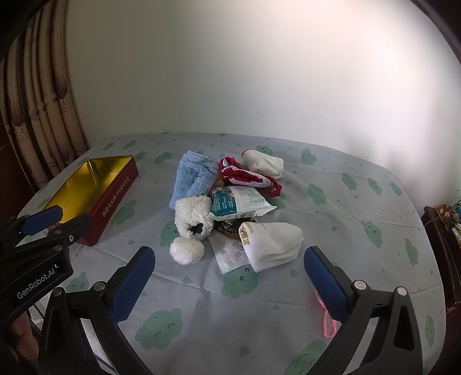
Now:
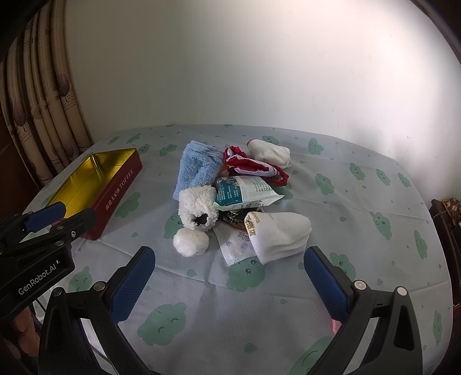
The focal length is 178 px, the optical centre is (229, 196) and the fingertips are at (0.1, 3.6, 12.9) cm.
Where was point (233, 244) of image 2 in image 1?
[227, 252]
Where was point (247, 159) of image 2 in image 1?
[241, 170]
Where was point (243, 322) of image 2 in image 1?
[237, 327]
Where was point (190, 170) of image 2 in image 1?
[186, 180]
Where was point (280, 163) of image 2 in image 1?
[274, 174]
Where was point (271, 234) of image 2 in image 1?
[264, 244]
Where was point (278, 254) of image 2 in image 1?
[270, 263]
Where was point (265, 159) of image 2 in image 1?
[259, 170]
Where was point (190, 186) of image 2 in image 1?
[185, 196]
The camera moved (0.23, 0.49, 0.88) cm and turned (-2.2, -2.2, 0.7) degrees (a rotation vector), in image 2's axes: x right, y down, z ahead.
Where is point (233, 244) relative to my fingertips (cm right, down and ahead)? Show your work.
Same point in image 1: (227, 252)
Lens distortion: small
Corrected for the turn = (227, 252) rotated by (2.2, 2.2, -0.7) degrees = (234, 245)
Disparity in x = 234 - 233 = 1 px, too small to triangulate
Estimated depth: about 22.6 cm
Right of the camera = (x - centre x) * depth / focal length = (233 - 229) * 22.6 / 178 = 0.5 cm
Down from the camera = (y - centre y) * depth / focal length = (244 - 196) * 22.6 / 178 = 6.1 cm
From the fingertips = (right, down, depth) - fingertips = (0.5, 6.1, 22.6) - (0.1, 3.6, 12.9) = (0.4, 2.5, 9.7) cm
Is that point where the fingertips would close? no
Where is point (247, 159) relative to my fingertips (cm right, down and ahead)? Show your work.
Same point in image 1: (241, 170)
Lens distortion: small
Corrected for the turn = (241, 170) rotated by (2.2, 2.2, -0.7) degrees = (248, 163)
Disparity in y = 163 - 159 = 4 px, too small to triangulate
Estimated depth: about 27.9 cm
Right of the camera = (x - centre x) * depth / focal length = (247 - 229) * 27.9 / 178 = 2.8 cm
Down from the camera = (y - centre y) * depth / focal length = (159 - 196) * 27.9 / 178 = -5.8 cm
From the fingertips = (right, down, depth) - fingertips = (2.8, -5.8, 27.9) - (0.1, 3.6, 12.9) = (2.7, -9.4, 15.0) cm
Is that point where the fingertips would close? no
